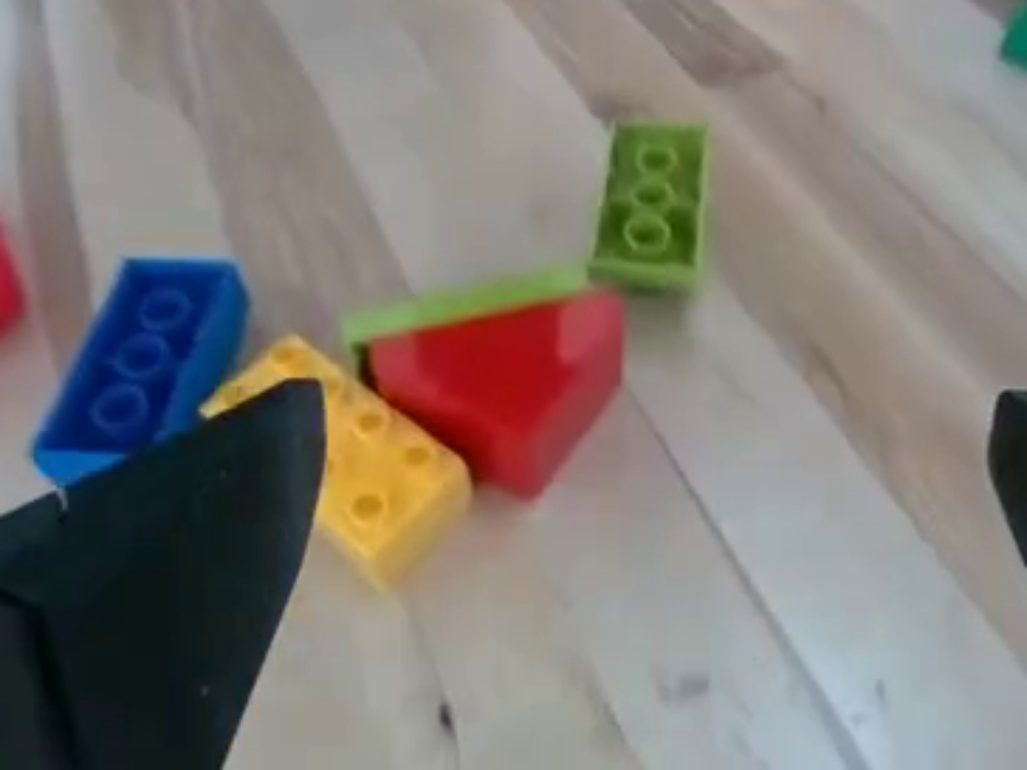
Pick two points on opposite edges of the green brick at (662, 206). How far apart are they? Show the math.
True size ≈ 3.0 cm
Opposite edges: (603, 203), (704, 209)
Apparent size = √((704 - 603)² + (209 - 203)²) = 101 px
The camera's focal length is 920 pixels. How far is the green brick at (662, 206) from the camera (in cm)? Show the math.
Depth = focal length × true size / apparent size = 920 × 3.0 / 101 = 27.3 cm
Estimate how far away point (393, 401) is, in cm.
22.6
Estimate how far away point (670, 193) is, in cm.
27.9
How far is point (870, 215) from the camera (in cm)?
30.1
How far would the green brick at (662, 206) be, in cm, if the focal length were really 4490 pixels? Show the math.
Depth = focal length × true size / apparent size = 4490 × 3.0 / 101 = 133.4 cm
